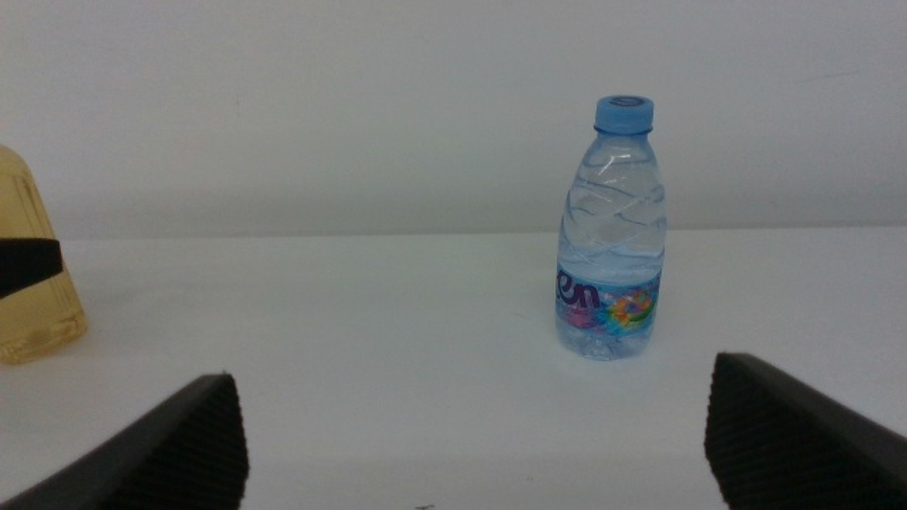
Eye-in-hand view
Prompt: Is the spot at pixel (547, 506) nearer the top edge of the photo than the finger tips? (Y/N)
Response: N

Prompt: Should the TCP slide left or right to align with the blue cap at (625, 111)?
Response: right

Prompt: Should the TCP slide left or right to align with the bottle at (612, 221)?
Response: right

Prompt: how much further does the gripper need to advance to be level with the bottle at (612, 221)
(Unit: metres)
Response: 0.257m

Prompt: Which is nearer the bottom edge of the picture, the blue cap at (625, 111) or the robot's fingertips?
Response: the robot's fingertips

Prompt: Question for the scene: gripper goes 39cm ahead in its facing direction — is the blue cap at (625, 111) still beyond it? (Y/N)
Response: N

